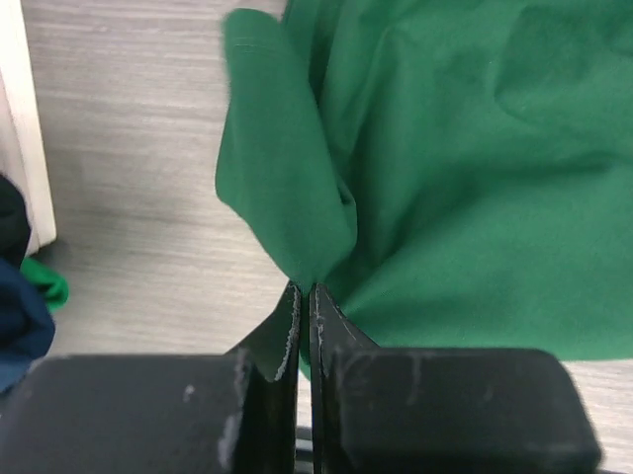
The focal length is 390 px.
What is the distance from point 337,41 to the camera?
0.613 ft

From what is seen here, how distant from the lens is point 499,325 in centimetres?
21.8

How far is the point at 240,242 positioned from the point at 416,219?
0.360ft

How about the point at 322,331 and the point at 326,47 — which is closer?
the point at 322,331

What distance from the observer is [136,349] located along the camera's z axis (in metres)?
0.290

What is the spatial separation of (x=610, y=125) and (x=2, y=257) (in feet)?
0.980

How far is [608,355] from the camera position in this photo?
223mm

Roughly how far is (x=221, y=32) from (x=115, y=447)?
216 millimetres

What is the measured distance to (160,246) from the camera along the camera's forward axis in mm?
255

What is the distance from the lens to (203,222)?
0.804ft

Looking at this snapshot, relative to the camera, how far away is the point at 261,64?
179 millimetres

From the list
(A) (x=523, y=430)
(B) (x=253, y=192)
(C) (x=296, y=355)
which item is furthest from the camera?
(B) (x=253, y=192)

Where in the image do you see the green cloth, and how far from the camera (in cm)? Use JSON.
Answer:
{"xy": [445, 197], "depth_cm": 20.8}

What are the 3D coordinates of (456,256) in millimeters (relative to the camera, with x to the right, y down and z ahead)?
(76, 9, 211)

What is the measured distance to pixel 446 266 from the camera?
0.698ft

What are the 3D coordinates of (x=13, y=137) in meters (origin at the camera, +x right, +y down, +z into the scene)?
(-0.169, -0.056, 0.213)

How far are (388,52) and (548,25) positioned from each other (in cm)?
7.5

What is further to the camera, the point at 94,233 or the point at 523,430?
the point at 94,233
